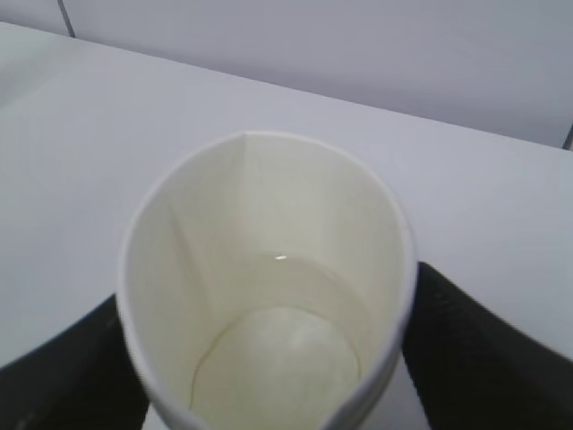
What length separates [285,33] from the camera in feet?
1.017

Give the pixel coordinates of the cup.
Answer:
(269, 287)

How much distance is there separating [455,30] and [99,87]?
0.253m

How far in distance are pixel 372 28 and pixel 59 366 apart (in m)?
0.263

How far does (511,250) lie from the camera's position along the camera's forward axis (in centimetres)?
20.5

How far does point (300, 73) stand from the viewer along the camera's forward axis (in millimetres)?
325

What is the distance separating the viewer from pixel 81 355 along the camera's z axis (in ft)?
0.250

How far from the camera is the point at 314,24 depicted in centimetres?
29.6

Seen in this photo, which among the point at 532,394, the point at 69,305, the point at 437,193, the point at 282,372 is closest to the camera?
the point at 532,394

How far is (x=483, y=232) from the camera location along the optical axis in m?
0.213

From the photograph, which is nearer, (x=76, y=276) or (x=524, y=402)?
(x=524, y=402)

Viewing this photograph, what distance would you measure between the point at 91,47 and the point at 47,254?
240 mm

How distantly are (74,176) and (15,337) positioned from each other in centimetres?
10.5

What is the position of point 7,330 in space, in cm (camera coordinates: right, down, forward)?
(-12.0, 5.6, 19.0)

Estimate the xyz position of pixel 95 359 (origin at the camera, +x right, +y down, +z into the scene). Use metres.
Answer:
(-0.033, 0.028, 0.076)

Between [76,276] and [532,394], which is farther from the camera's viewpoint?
[76,276]

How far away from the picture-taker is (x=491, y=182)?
0.782ft

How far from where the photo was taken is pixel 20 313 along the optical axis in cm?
19.5
